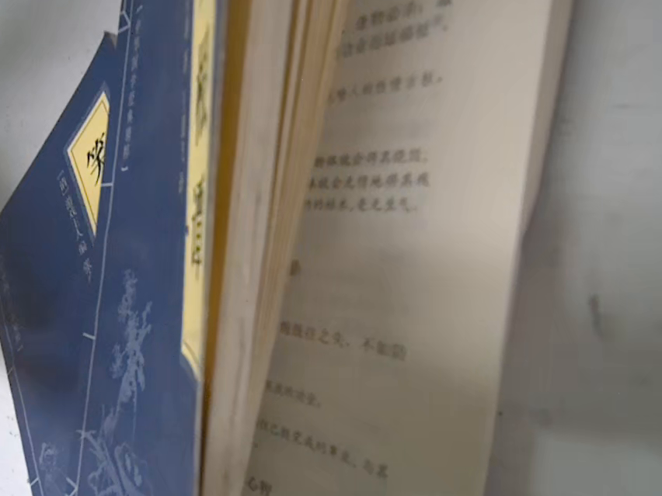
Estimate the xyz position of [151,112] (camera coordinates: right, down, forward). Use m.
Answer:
(-0.056, -0.039, 0.158)

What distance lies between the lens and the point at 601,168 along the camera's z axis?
11.8 cm

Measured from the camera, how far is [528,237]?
0.398ft

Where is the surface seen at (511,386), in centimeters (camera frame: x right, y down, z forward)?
(3.6, 2.8, 12.0)

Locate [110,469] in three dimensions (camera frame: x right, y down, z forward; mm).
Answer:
(-70, 67, 152)

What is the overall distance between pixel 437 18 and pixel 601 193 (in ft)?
0.15

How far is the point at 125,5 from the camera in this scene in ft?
0.61

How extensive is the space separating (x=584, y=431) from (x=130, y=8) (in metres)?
0.18

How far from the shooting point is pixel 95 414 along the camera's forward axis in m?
0.16

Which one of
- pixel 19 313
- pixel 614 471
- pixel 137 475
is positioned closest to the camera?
pixel 614 471

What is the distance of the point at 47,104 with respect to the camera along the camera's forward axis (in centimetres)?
23.3

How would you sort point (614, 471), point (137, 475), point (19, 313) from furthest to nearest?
point (19, 313) > point (137, 475) > point (614, 471)

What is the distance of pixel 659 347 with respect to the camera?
111 mm

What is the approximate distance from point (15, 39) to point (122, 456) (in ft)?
0.74

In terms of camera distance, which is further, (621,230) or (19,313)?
(19,313)

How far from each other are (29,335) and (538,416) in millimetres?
188

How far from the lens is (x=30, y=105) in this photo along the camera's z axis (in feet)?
0.79

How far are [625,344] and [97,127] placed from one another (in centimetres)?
17.1

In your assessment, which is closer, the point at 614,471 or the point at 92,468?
the point at 614,471

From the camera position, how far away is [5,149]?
250mm

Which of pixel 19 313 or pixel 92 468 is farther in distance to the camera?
pixel 19 313

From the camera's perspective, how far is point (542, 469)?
11.6cm

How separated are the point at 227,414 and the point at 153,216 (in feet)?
0.27
